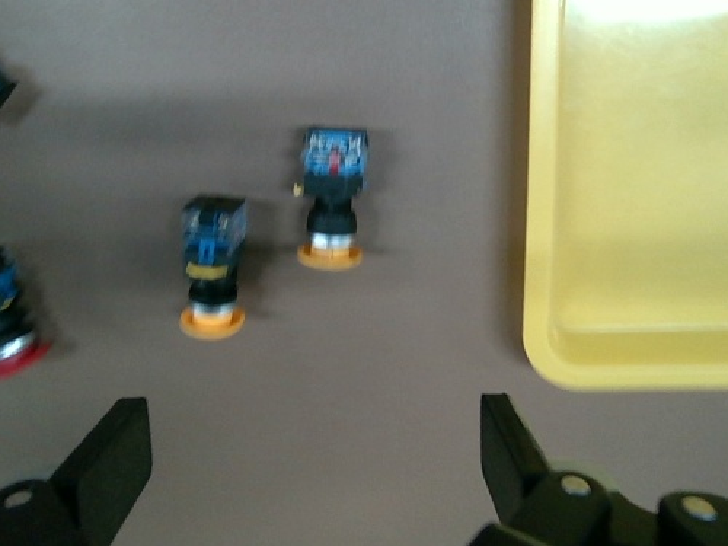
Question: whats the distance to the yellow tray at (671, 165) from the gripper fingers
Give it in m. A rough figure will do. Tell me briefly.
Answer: It's 0.27m.

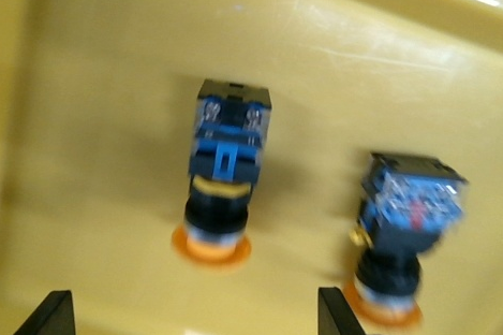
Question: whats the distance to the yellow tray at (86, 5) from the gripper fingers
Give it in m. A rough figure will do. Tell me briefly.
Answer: It's 0.13m.

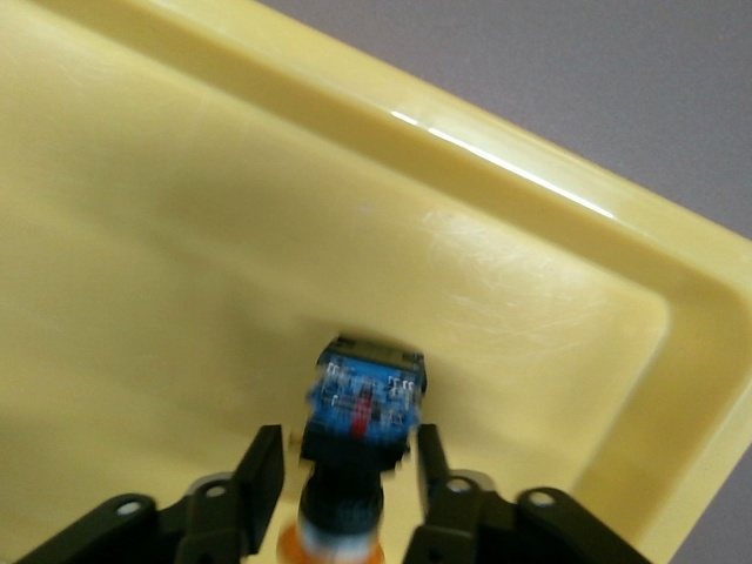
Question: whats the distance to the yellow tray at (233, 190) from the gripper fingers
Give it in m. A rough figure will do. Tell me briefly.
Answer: It's 0.10m.

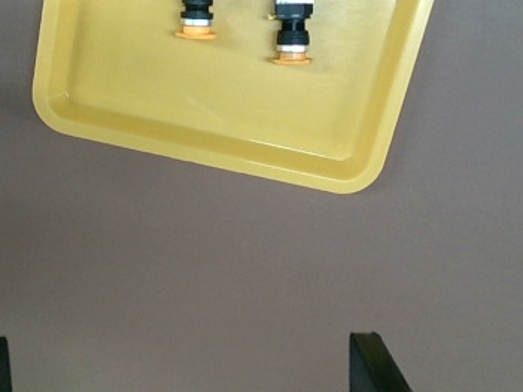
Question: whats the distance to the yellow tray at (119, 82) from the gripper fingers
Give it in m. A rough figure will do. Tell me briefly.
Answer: It's 0.41m.

